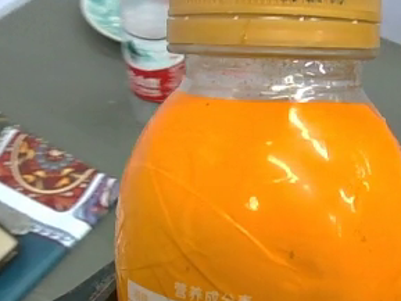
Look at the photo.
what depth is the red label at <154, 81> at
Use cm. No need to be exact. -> 57 cm
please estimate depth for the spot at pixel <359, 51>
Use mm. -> 93 mm
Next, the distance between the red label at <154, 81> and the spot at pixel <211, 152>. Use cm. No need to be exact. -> 48 cm
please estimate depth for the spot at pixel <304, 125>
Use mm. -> 89 mm
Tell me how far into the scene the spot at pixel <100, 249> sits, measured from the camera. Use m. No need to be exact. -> 0.52 m
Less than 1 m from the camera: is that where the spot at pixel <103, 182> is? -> Yes
